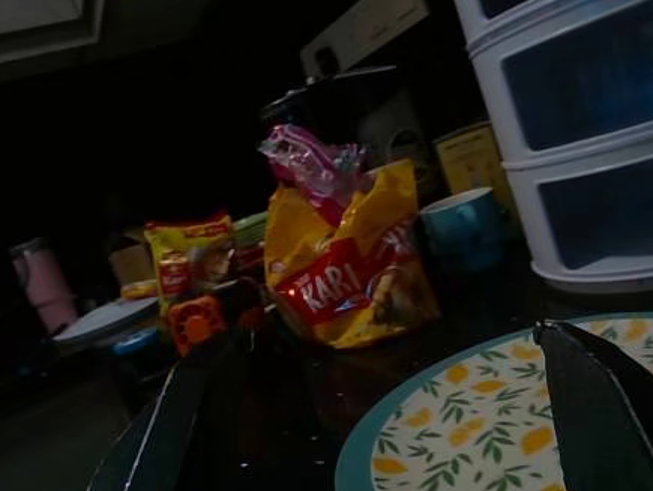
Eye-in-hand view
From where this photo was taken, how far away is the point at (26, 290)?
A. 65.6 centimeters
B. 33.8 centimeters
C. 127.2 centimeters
C
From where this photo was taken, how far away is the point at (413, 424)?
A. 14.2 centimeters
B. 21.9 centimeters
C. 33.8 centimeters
C
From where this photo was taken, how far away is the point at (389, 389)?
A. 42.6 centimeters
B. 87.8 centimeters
A
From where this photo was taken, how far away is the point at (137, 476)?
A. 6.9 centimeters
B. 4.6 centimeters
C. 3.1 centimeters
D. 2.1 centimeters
A
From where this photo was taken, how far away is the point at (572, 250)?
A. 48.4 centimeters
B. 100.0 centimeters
A
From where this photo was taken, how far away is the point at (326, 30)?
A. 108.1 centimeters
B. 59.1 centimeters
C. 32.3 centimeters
A
